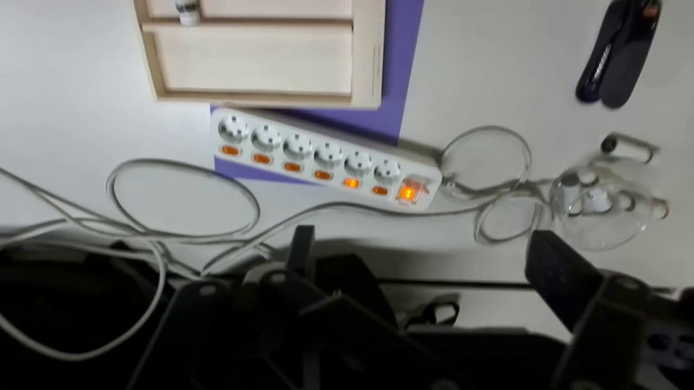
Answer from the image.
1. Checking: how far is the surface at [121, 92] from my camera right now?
51.8 cm
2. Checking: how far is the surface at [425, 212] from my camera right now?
62.0 cm
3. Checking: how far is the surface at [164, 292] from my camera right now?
69.3 cm
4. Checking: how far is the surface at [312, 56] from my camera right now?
49.6 cm
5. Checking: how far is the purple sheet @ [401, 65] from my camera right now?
50.4 cm
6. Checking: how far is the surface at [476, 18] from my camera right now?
47.6 cm
